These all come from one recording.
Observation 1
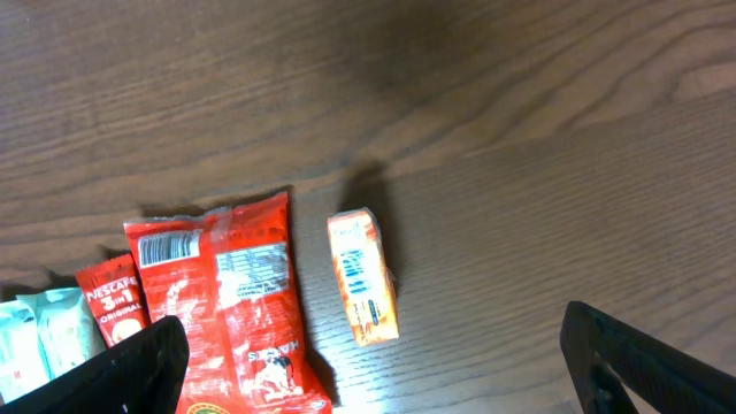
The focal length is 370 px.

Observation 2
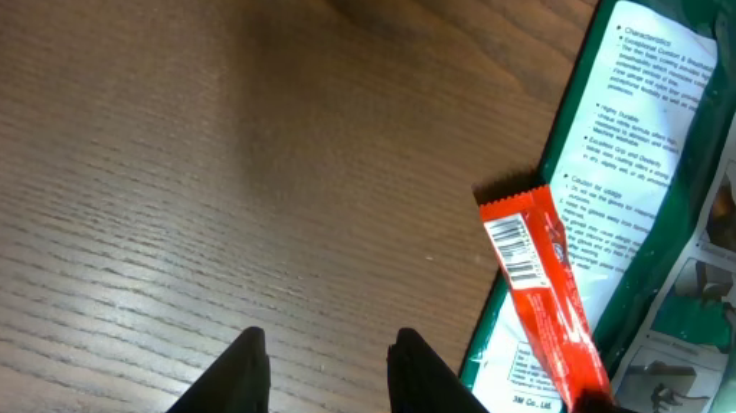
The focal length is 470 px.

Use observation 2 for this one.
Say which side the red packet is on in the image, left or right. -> right
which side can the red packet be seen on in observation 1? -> left
